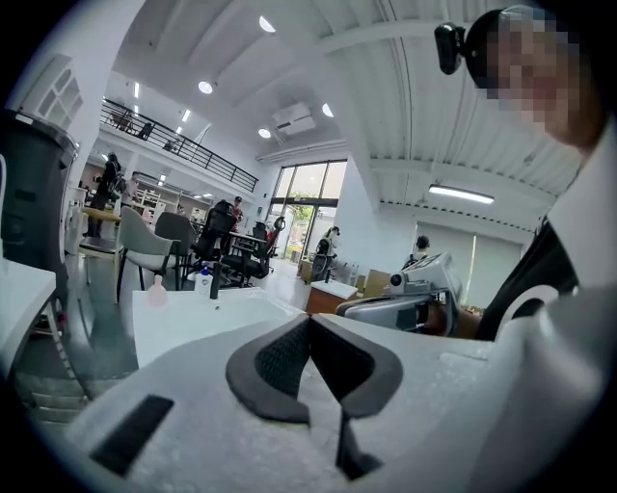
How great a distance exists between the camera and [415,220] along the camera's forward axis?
11.446 ft

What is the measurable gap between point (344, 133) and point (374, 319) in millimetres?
2160

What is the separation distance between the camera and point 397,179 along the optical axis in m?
2.59

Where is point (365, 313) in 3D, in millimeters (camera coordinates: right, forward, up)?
(53, 122, -64)

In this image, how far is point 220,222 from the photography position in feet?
5.86

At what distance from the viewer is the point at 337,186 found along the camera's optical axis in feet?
16.95

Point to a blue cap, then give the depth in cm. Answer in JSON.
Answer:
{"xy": [204, 271], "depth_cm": 55.7}

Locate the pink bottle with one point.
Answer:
[157, 287]

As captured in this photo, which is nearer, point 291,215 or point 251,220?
point 291,215

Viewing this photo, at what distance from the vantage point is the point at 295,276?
4.03 meters

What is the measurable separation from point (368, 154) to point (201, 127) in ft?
23.32

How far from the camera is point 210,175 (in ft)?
16.35

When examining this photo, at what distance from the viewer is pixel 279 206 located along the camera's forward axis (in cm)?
665.6

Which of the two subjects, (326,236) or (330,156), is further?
(330,156)

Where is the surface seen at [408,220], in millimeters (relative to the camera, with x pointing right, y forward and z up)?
(2789, 3587, 652)

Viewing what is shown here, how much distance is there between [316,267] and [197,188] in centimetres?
626.8

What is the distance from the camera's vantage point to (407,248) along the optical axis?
11.552ft

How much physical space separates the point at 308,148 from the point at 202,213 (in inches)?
223.96

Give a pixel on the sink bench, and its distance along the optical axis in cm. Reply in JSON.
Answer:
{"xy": [194, 317], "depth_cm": 42.8}

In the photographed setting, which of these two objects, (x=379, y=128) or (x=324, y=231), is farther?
(x=324, y=231)
